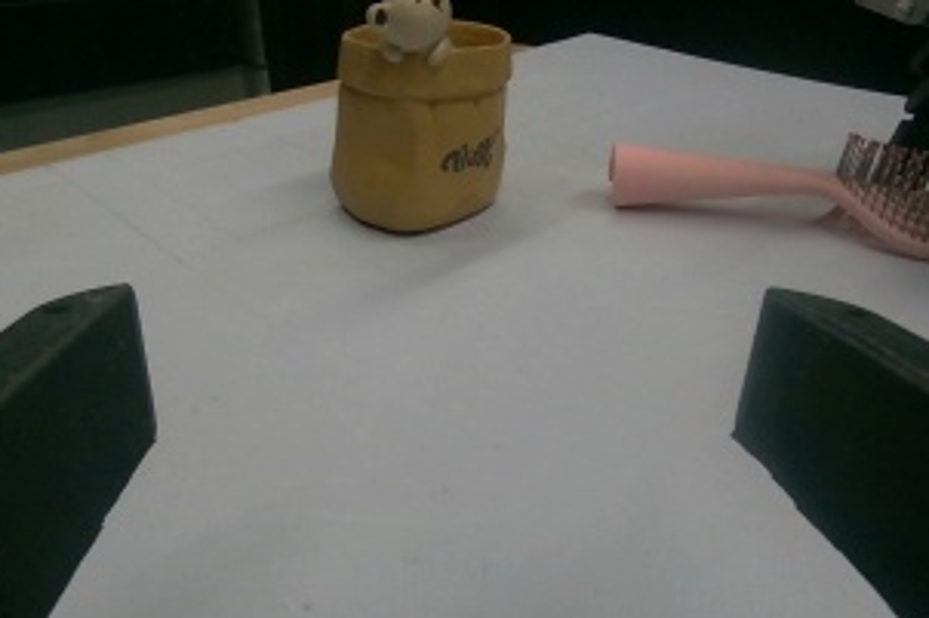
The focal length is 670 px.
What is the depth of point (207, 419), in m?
0.201
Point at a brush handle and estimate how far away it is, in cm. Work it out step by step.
Position in the image: (659, 176)
Edge pixels: (610, 175), (832, 175)
Size in pixels = 832 − 610 = 222 px
Actual size ≈ 10.5 cm
Depth = focal length × actual size / size in pixels = 670 × 10.5 / 222 = 31.7 cm
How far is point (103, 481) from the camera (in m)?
0.082
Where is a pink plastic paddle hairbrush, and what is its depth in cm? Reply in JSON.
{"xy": [909, 192], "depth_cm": 30.2}
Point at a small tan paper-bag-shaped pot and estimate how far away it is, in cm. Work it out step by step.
Position in the image: (419, 118)
Edge pixels: (414, 233), (424, 61)
Size in pixels = √((424 − 414)² + (233 − 61)²) = 172 px
Actual size ≈ 7.1 cm
Depth = focal length × actual size / size in pixels = 670 × 7.1 / 172 = 27.7 cm
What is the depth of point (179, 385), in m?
0.213
